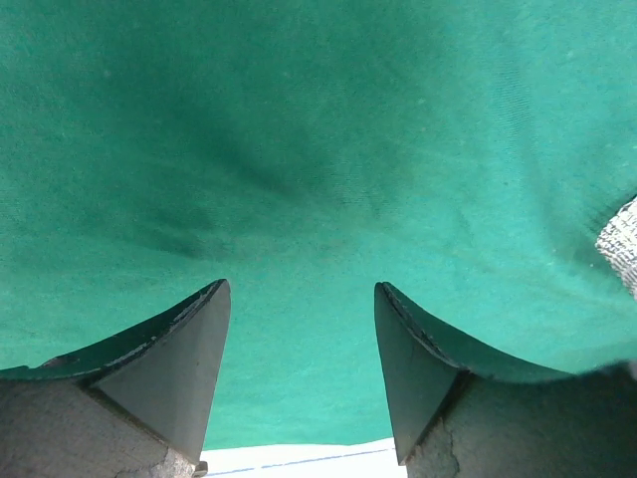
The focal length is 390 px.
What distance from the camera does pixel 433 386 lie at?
75mm

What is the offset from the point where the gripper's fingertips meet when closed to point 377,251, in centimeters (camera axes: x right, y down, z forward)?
(3.4, -1.3, 3.4)

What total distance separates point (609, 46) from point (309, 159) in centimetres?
10.5

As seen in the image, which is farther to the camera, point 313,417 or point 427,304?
point 313,417

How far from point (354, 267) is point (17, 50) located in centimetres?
14.4

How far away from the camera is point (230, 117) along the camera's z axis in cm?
11.2

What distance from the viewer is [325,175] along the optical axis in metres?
0.14

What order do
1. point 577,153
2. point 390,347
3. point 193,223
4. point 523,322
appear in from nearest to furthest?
point 390,347, point 193,223, point 577,153, point 523,322

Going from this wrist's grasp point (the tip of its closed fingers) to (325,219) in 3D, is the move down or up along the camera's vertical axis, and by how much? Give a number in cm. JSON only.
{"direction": "up", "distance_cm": 2.7}

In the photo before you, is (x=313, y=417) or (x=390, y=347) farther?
(x=313, y=417)

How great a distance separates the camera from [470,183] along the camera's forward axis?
162mm

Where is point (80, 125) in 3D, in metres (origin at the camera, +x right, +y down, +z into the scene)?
(-0.063, -0.032, 0.104)

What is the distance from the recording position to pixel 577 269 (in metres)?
0.26

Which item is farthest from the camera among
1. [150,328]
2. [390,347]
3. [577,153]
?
[577,153]

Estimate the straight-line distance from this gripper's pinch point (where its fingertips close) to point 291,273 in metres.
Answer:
0.03

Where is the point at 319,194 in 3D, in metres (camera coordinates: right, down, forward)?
(0.001, -0.018, 0.145)

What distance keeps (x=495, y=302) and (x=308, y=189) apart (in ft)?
0.60

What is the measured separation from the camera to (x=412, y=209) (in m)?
0.17

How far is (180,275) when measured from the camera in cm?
16.2

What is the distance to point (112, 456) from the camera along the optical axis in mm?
67

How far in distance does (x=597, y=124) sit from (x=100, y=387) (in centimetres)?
18.7

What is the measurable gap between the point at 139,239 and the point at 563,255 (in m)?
0.23

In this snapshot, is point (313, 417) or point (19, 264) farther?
point (313, 417)

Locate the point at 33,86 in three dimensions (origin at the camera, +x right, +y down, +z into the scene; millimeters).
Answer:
(-69, -38, 94)

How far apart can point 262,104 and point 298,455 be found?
18.25 inches

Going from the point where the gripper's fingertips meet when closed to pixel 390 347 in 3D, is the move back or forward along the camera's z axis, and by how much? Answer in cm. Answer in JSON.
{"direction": "back", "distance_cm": 3.2}

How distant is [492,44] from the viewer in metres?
0.12
